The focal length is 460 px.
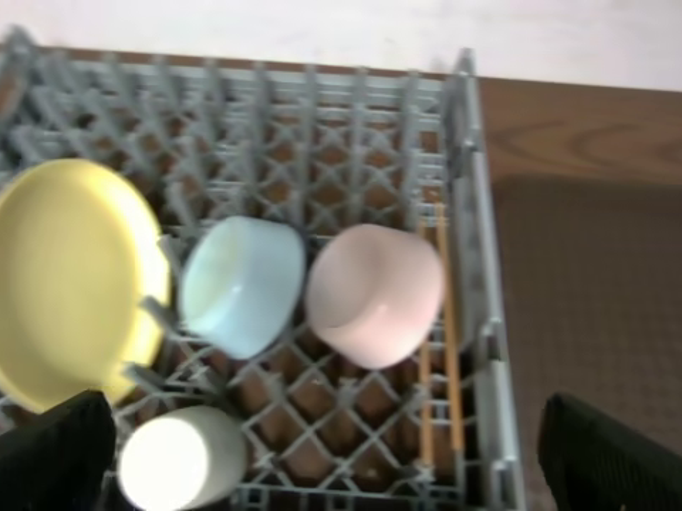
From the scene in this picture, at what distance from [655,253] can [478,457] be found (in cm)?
29.4

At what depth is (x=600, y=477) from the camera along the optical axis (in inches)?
3.07

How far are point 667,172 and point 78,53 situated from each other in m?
0.748

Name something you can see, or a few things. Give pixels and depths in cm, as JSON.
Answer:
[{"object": "grey dish rack", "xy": [475, 169], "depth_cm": 41.0}]

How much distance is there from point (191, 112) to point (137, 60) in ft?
0.441

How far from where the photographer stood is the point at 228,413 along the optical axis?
0.375 metres

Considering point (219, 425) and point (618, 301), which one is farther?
point (618, 301)

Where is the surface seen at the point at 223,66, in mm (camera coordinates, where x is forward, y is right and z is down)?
(593, -153, -247)

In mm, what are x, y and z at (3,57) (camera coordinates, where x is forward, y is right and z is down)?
(456, -348, -204)

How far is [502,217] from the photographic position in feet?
1.647

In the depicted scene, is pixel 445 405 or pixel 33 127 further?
pixel 33 127

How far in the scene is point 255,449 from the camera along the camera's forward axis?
37.3 cm

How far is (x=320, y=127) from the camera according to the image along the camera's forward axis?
21.03 inches

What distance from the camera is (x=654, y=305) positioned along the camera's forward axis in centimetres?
46.2

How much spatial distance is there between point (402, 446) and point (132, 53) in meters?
0.583

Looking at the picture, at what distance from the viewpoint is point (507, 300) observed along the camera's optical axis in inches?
18.05

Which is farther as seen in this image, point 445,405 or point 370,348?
point 445,405

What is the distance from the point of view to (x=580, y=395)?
0.419 m
